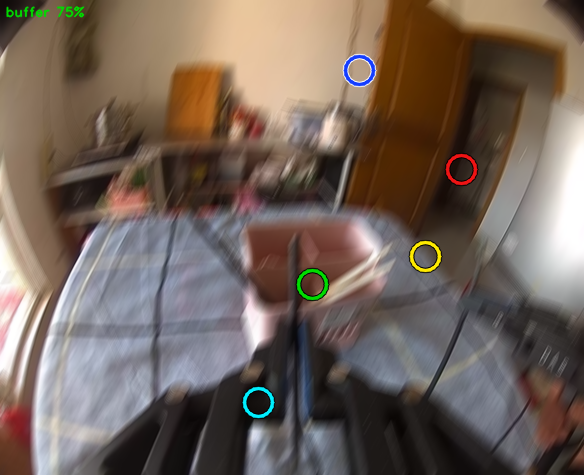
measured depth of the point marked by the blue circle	138.6cm
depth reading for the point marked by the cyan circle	6.4cm
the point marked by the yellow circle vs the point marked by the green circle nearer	the point marked by the green circle
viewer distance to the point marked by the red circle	275.9cm
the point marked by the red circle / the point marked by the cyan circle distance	379.2cm
